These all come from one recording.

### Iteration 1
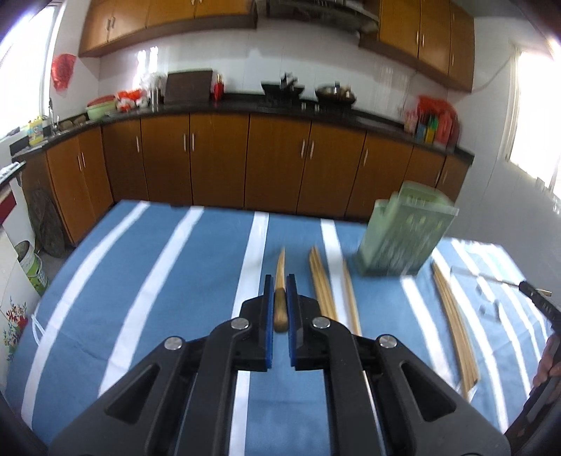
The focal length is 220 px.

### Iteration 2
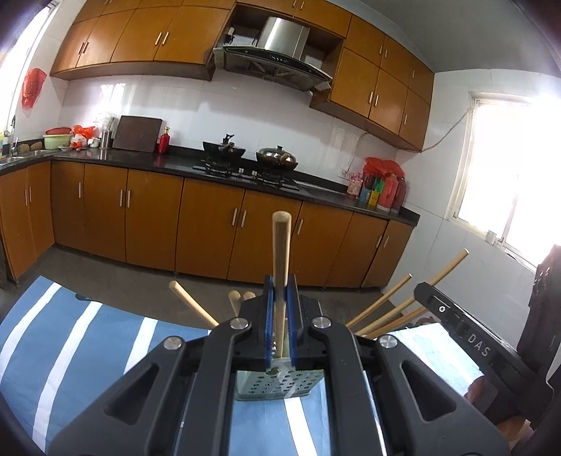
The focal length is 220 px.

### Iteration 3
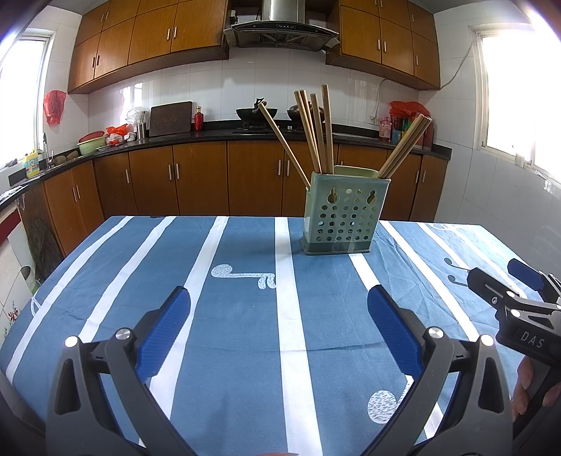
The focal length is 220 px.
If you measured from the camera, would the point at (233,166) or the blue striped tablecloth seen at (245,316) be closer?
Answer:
The blue striped tablecloth seen at (245,316)
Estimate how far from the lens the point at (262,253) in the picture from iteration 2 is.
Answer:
148.6 centimeters
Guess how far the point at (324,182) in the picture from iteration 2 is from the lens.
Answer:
199.2 centimeters
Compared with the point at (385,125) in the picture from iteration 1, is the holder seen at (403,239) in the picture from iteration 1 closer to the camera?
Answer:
Yes
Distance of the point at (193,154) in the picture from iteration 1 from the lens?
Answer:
128.4 centimeters
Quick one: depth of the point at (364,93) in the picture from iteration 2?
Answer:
139.3 centimeters
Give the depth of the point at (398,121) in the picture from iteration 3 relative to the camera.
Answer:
172.0 centimeters
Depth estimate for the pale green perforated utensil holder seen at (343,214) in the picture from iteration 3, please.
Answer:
34.3 centimeters
